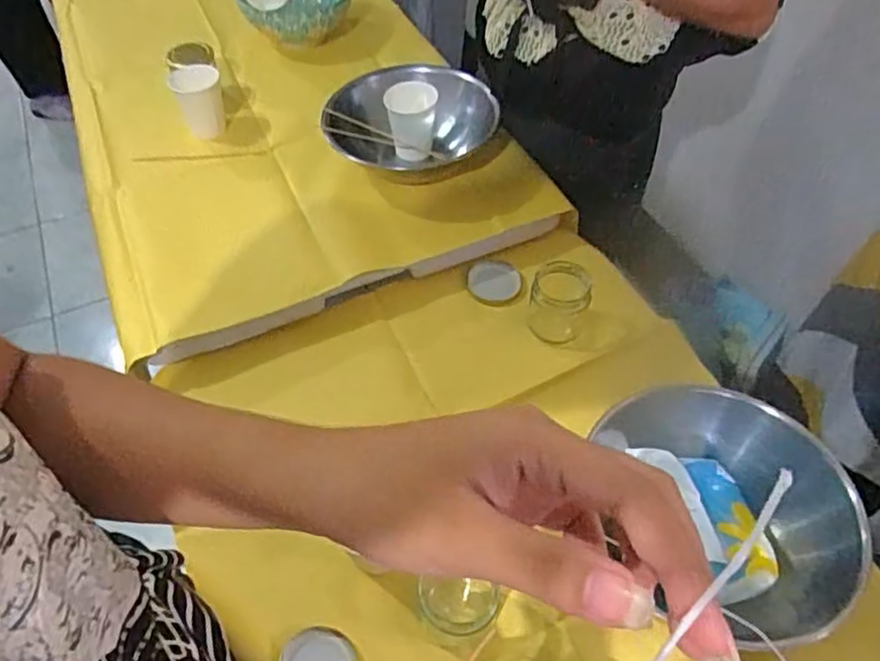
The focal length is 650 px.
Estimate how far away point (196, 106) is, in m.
0.942
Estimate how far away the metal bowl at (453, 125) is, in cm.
92.7
